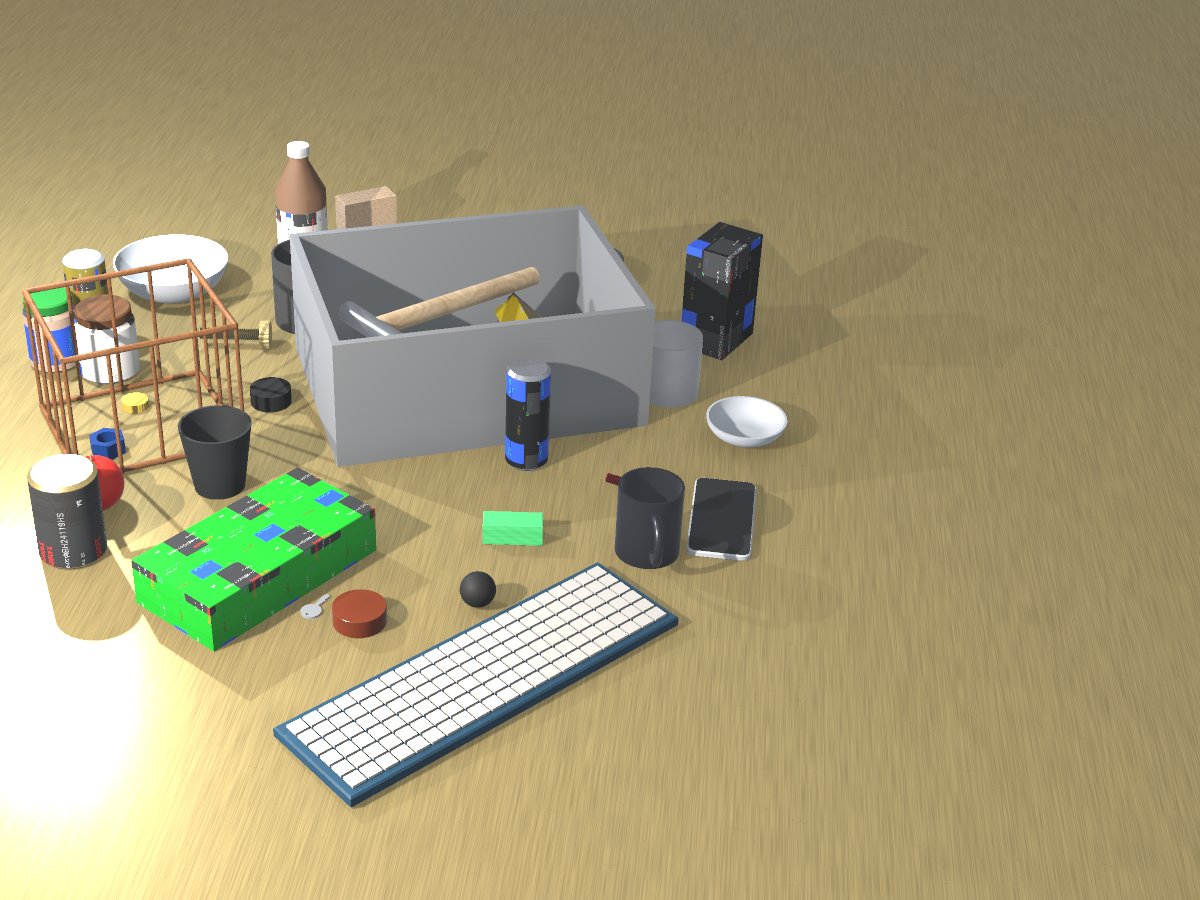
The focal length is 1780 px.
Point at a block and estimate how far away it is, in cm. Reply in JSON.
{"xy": [512, 528], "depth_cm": 203.5}
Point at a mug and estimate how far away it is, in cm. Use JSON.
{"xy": [675, 364], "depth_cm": 228.2}
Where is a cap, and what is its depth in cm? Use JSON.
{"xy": [135, 402], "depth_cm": 225.0}
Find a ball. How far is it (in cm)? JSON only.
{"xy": [477, 589], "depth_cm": 192.4}
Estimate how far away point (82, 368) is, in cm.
229.8
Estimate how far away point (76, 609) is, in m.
1.916
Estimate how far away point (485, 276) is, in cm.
242.4
